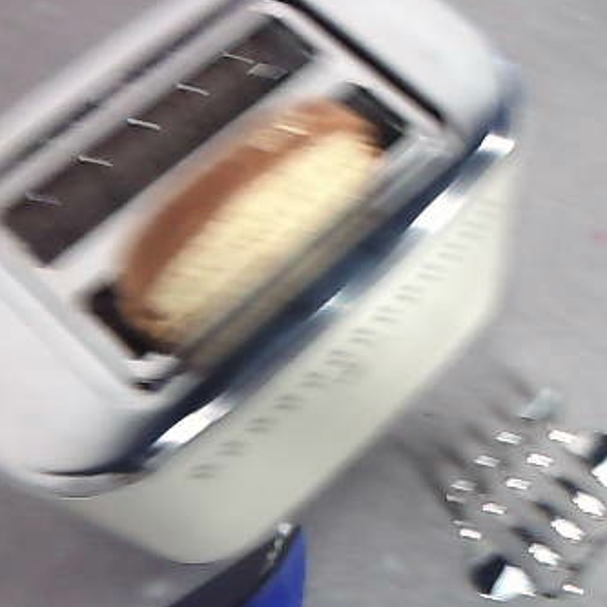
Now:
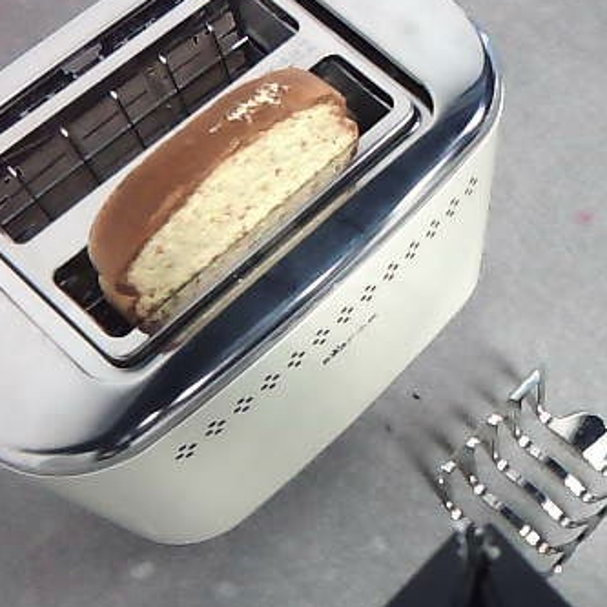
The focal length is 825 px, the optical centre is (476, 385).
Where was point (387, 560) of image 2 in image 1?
[398, 578]
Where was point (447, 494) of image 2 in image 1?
[458, 512]
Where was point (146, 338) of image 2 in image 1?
[164, 360]
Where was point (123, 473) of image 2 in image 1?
[138, 493]
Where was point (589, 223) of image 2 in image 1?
[605, 242]
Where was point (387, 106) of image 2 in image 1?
[402, 130]
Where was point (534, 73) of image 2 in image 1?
[549, 93]
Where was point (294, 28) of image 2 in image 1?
[313, 55]
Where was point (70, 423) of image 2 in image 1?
[88, 445]
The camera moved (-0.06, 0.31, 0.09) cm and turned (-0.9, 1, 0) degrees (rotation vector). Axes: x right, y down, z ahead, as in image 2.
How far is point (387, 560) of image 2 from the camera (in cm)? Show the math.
In image 1: (398, 578)
Lens distortion: small
Without the rotation = (398, 578) rotated by (0.9, -1, 0) degrees = (384, 565)
Parallax in y = 565 - 560 = 5 px, too small to triangulate
Depth by eye ≈ 44.8 cm
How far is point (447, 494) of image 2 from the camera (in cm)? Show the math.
In image 1: (458, 512)
Lens distortion: small
Without the rotation = (458, 512) rotated by (0.9, -1, 0) degrees = (444, 499)
Parallax in y = 499 - 494 = 5 px, too small to triangulate
Depth by eye ≈ 46.1 cm
